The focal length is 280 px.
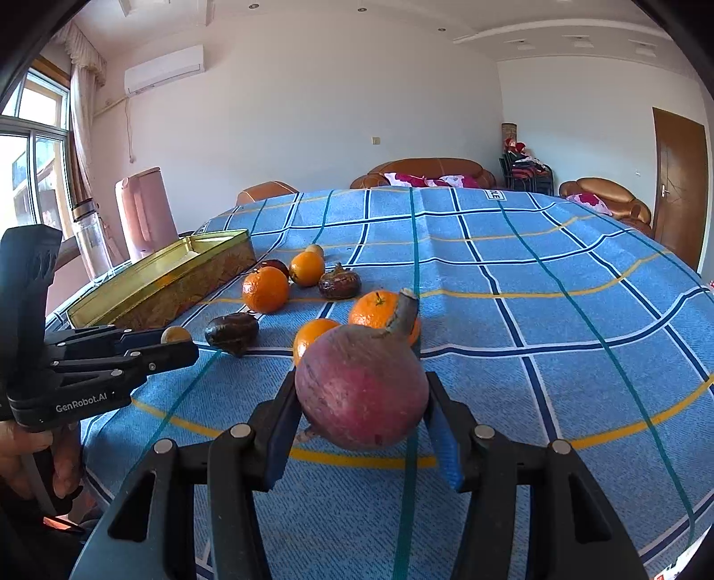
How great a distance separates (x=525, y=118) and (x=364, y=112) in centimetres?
269.6

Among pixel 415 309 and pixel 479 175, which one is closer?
pixel 415 309

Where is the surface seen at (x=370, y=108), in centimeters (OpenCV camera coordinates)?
(11.7, -219.0, 243.4)

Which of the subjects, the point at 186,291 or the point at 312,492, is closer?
the point at 312,492

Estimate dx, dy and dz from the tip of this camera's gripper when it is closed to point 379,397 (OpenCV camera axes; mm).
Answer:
(5, -8, -45)

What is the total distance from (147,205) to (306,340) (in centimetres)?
55.5

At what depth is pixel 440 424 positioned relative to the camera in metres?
0.08

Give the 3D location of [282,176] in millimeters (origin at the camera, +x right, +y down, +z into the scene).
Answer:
(-760, -1281, 2390)

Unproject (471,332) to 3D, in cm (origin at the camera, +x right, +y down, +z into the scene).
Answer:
(8.2, 1.9, 18.9)

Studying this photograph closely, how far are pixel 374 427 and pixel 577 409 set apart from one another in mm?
126

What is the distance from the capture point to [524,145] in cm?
299.7

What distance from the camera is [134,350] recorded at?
12.6 centimetres

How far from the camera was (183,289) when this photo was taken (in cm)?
27.5

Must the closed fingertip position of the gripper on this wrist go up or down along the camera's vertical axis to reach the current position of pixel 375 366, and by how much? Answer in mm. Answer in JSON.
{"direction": "up", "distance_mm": 17}

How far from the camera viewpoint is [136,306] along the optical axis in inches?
8.53

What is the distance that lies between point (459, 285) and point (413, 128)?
10.896 ft

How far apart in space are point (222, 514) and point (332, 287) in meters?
0.22

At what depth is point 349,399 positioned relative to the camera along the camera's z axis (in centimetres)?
8.3

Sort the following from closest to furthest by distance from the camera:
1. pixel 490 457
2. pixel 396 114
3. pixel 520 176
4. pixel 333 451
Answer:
1. pixel 490 457
2. pixel 333 451
3. pixel 396 114
4. pixel 520 176

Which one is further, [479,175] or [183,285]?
[479,175]

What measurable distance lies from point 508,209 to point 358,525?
0.47 metres

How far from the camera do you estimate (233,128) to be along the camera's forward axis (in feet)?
6.40

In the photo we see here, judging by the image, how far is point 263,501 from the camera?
0.322 feet

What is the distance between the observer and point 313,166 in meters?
2.48

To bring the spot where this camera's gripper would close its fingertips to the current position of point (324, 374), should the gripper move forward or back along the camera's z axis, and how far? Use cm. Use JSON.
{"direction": "back", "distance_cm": 4.2}

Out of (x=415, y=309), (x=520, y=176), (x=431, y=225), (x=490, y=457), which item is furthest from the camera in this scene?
(x=520, y=176)

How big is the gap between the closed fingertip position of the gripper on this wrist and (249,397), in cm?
8.1
